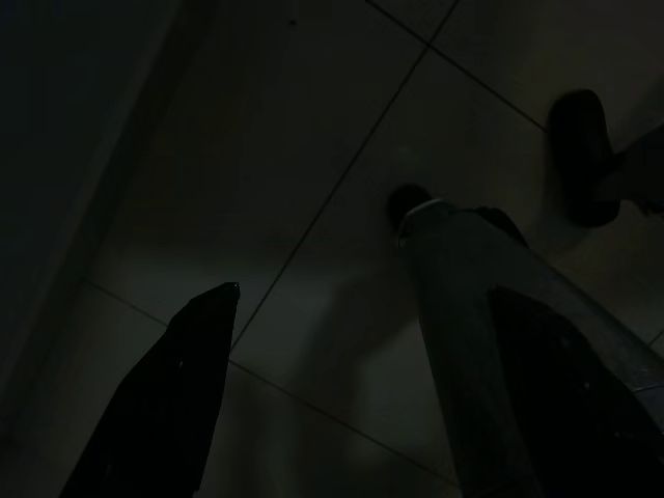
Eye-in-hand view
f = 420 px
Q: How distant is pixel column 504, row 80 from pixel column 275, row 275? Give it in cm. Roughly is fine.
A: approximately 42 cm
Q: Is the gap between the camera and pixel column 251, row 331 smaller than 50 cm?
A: no
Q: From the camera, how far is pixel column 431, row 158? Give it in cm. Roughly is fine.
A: approximately 58 cm
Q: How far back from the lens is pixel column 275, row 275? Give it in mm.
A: approximately 627 mm
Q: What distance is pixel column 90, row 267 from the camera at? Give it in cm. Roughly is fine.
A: approximately 62 cm
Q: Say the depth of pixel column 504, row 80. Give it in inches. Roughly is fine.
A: approximately 22 in
